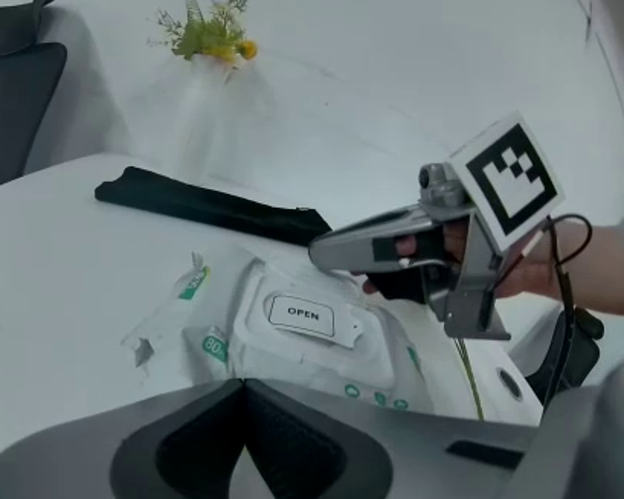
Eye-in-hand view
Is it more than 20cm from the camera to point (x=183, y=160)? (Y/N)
Y
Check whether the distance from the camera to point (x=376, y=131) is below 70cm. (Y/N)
Y
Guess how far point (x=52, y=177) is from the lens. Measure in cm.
21.0cm
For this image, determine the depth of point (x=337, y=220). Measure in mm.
662mm
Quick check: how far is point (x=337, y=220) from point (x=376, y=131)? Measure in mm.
251mm
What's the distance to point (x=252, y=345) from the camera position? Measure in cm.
11.6cm
